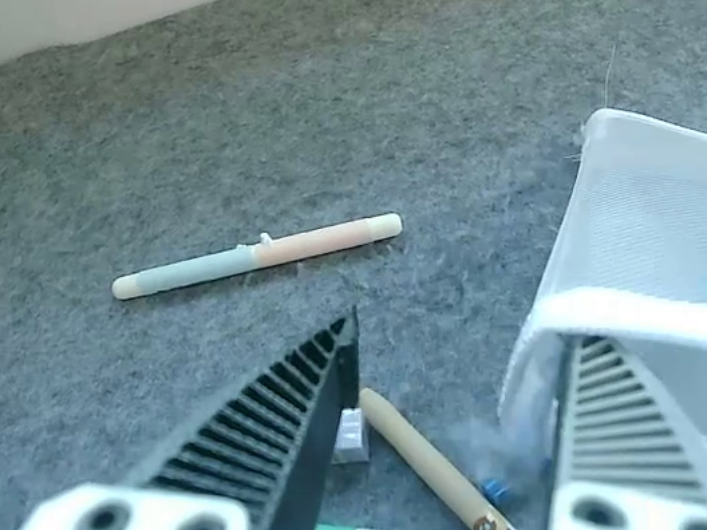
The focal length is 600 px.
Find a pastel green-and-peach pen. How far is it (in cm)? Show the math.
Pixel: (259, 256)
Edge pixels: (113, 285), (400, 219)
Size in the image = √((400 - 113)² + (285 - 219)²) = 294 px
True size ≈ 14.2 cm
Depth = focal length · true size / size in the image = 600 · 14.2 / 294 = 29.0 cm
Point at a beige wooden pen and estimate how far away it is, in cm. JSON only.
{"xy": [423, 461], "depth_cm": 21.9}
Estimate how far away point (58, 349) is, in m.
0.28
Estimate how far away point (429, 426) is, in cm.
23.4
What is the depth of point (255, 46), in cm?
41.0
